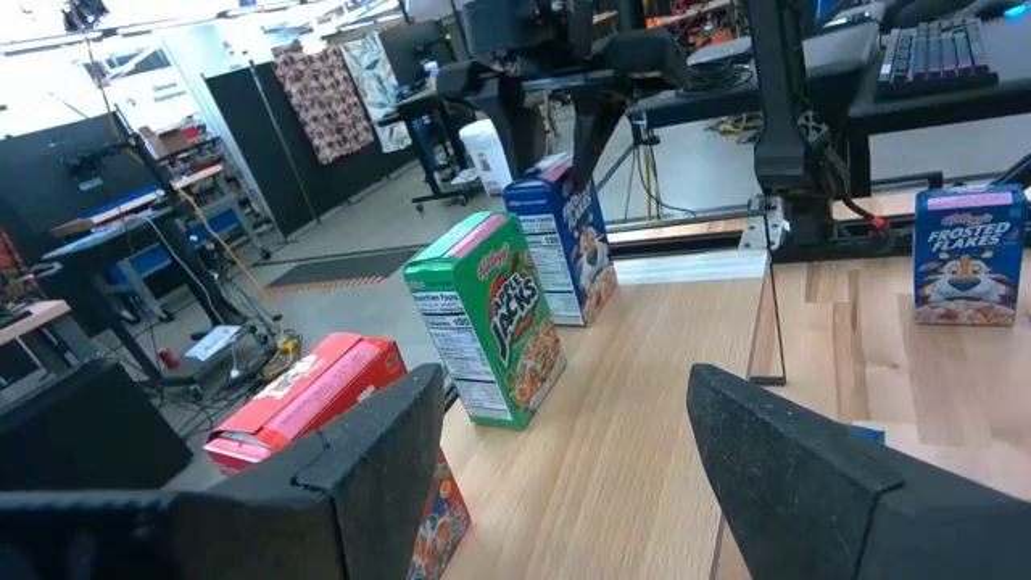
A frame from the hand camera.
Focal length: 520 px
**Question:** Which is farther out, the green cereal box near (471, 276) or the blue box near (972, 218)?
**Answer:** the blue box

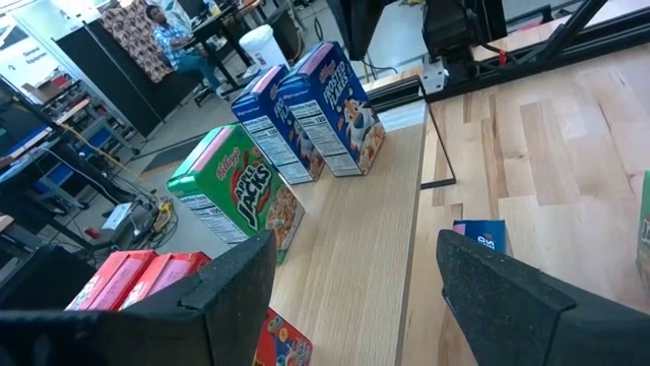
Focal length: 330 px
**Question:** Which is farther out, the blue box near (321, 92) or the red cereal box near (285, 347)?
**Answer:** the blue box

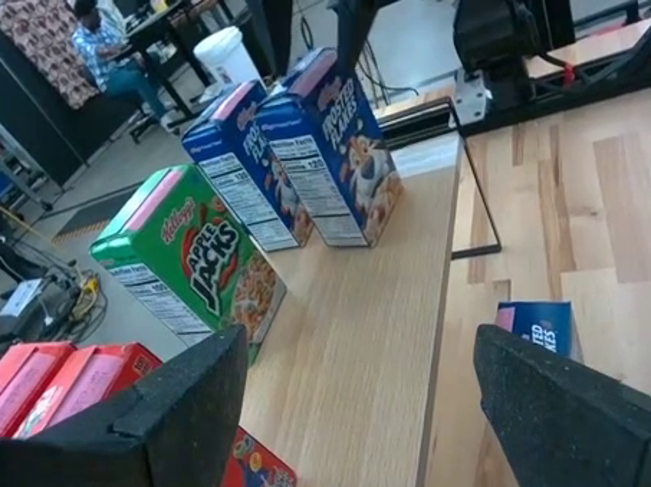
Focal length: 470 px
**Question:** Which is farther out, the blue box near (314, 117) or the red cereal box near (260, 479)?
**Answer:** the blue box

